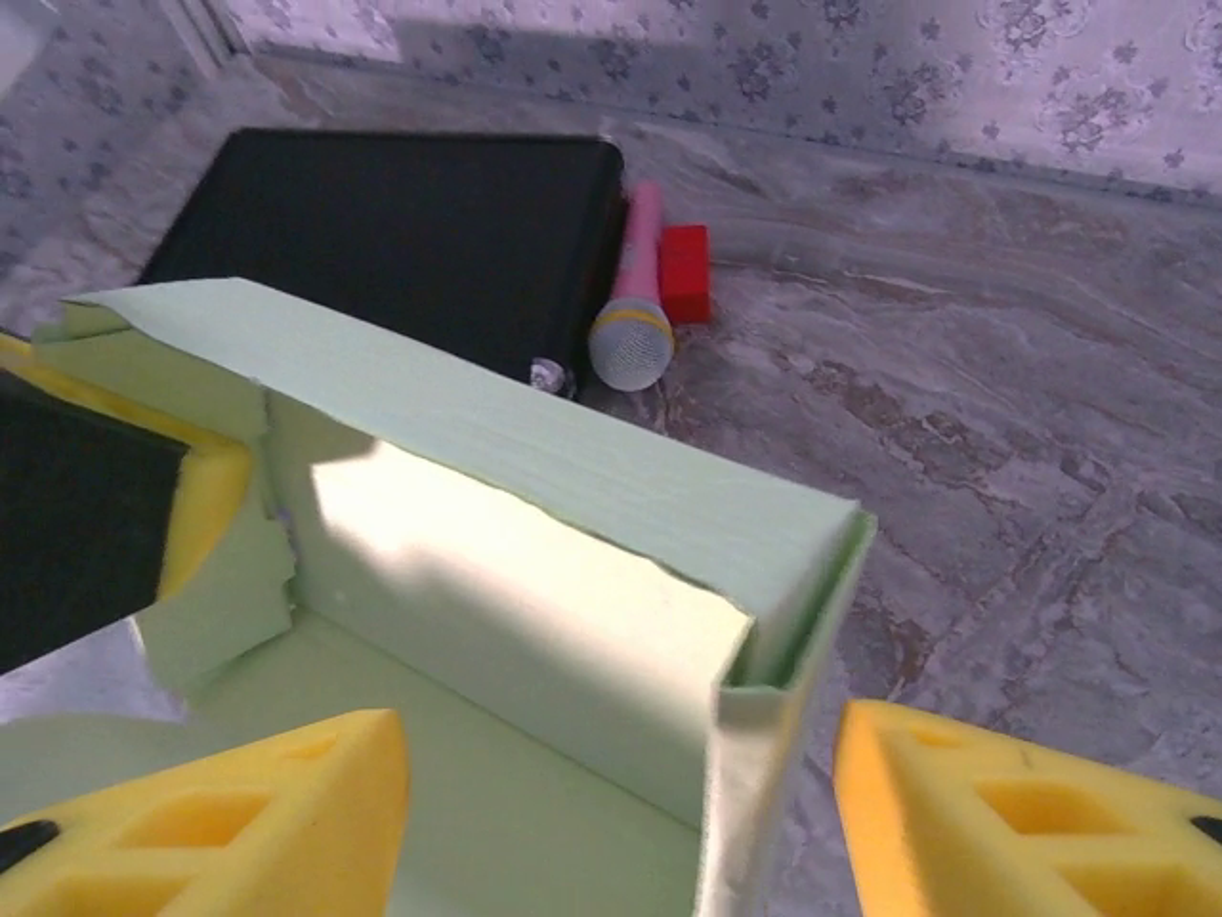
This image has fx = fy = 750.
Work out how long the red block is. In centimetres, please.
6.6
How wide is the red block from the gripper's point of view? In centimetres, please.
3.1
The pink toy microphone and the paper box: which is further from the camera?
pink toy microphone
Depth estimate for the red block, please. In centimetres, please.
48.6
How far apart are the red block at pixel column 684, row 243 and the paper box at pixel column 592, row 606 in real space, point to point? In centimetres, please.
37.0
